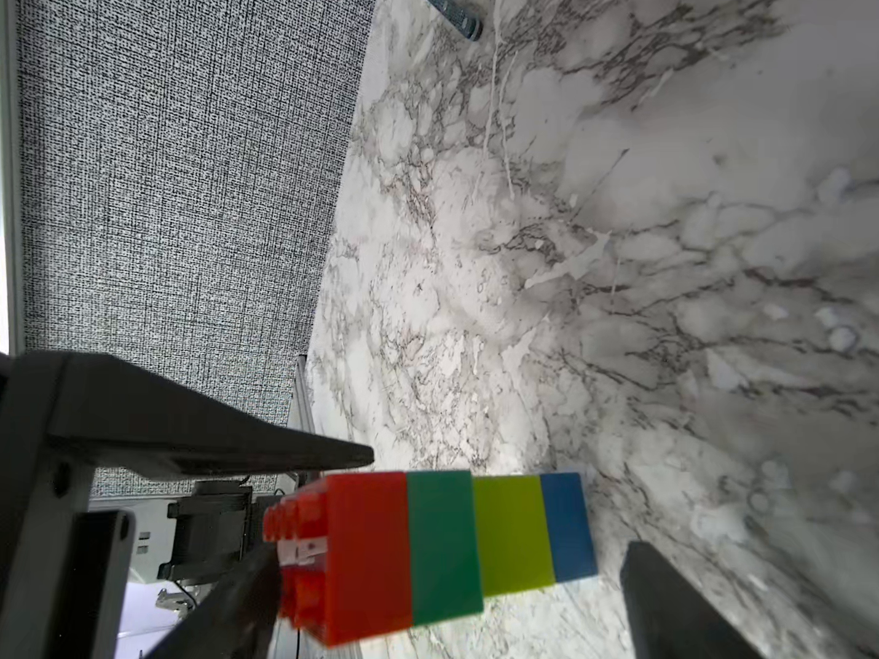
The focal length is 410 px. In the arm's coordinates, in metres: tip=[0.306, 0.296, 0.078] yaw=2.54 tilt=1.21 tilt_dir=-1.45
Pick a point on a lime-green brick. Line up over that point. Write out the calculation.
Lime-green brick: at (509, 501)
Spot straight below the gripper: (649, 552)
Error right in the picture ≈ -0.021 m
Error up in the picture ≈ 0.013 m
Picture right, in the arm's axes = (cos(yaw), sin(yaw)) = (cos(2.54), sin(2.54)) = (-0.824, 0.566)
Picture up, in the arm's axes = (-sin(yaw), cos(yaw)) = (-0.566, -0.824)
Move = error right · picture right + error up · picture up = -0.021 · (-0.824, 0.566) + 0.013 · (-0.566, -0.824) = (0.010, -0.023) m
New position = tip + move = (0.306, 0.296) + (0.010, -0.023) = (0.316, 0.273) m
Length of the move = √(0.010² + (-0.023)²) = 0.025 m
Lined up before moving (within 0.02 m)? 0.025 ≥ 0.02, so no
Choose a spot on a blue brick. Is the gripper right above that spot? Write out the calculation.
Blue brick: at (571, 543)
Spot straight below the gripper: (649, 552)
Error right in the picture ≈ -0.021 m
Error up in the picture ≈ 0.002 m
Picture right, in the arm's axes = (cos(yaw), sin(yaw)) = (cos(2.54), sin(2.54)) = (-0.824, 0.566)
Picture up, in the arm's axes = (-sin(yaw), cos(yaw)) = (-0.566, -0.824)
Move = error right · picture right + error up · picture up = -0.021 · (-0.824, 0.566) + 0.002 · (-0.566, -0.824) = (0.016, -0.014) m
New position = tip + move = (0.306, 0.296) + (0.016, -0.014) = (0.322, 0.282) m
Length of the move = √(0.016² + (-0.014)²) = 0.021 m
Lined up (within 0.02 m)? 0.021 ≥ 0.02, so no
